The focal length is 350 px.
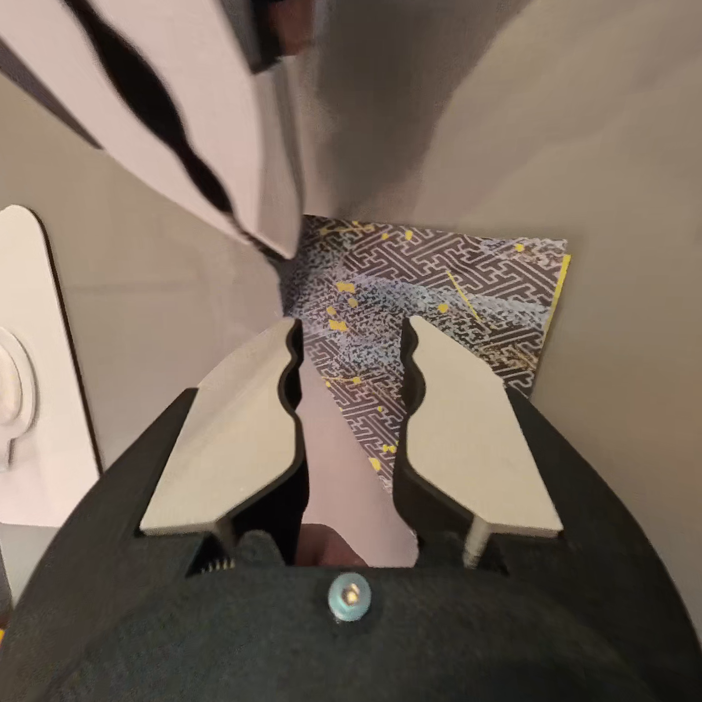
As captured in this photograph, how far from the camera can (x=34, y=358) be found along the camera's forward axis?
0.824ft

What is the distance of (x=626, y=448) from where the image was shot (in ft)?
0.40

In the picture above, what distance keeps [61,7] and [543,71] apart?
5.29 inches

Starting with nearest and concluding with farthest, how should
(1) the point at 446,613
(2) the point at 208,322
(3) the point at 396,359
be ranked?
(1) the point at 446,613 < (3) the point at 396,359 < (2) the point at 208,322

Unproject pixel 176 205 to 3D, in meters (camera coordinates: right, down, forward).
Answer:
(-0.093, -0.077, 0.189)

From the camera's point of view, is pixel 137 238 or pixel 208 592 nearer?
pixel 208 592

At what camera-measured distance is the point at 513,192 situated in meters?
0.13

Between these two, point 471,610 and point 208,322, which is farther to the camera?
point 208,322

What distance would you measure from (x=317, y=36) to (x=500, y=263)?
0.12 meters

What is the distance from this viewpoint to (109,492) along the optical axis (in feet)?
0.22

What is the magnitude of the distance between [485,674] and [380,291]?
0.409 feet

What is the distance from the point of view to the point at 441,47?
0.13 m

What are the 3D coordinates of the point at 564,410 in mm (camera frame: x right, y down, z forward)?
(77, 22, 128)

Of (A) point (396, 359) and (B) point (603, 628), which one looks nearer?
(B) point (603, 628)

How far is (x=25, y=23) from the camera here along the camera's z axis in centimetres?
8.0

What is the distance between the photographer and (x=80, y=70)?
0.09 metres

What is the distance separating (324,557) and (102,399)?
175 millimetres

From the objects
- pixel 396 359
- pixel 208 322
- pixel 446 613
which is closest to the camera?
pixel 446 613

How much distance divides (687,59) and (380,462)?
0.558ft

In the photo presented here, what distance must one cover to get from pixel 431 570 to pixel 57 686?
48mm

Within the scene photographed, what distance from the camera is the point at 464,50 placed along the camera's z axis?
0.414ft

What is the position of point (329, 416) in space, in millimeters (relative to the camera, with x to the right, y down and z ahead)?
(-10, 31, 167)

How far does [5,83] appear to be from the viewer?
23.3cm
